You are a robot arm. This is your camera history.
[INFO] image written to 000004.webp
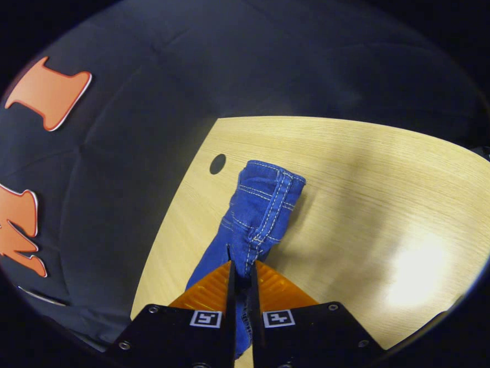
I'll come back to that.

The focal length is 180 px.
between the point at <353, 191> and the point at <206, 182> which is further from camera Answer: point at <206, 182>
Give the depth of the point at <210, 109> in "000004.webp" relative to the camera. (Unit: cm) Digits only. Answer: 43.5
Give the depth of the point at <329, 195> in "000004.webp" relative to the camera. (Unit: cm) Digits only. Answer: 18.2
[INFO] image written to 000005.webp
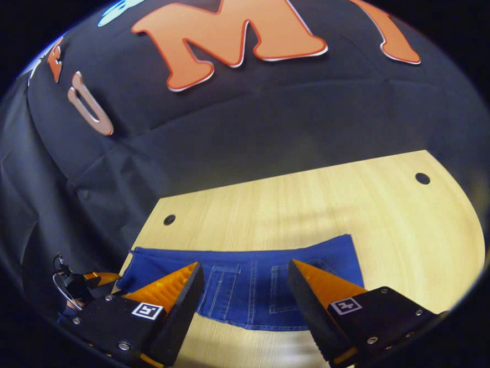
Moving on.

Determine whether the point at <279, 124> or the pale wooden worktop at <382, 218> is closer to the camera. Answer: pale wooden worktop at <382, 218>
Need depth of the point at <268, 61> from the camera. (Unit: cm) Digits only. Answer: 27.6
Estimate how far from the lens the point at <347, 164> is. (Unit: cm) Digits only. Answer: 46.7
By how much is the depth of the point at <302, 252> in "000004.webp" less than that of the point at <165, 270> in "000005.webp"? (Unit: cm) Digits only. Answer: 21.1
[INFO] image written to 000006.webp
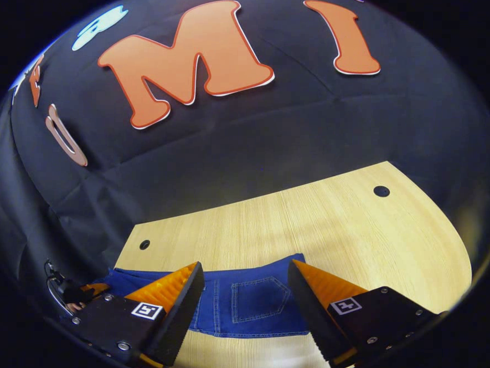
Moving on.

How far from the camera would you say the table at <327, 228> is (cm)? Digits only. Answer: 38.4
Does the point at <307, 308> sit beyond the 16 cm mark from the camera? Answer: No.
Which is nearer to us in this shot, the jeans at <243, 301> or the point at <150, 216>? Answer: jeans at <243, 301>
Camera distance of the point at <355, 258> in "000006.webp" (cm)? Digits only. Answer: 28.7
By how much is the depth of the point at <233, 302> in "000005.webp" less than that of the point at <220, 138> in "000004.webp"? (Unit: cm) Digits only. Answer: 15.1
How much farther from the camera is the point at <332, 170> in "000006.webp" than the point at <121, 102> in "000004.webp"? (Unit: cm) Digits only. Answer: 22.8
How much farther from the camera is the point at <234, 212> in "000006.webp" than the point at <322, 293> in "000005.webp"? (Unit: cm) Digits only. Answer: 47.2
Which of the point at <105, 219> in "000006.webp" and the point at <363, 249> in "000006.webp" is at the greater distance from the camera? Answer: point at <105, 219> in "000006.webp"
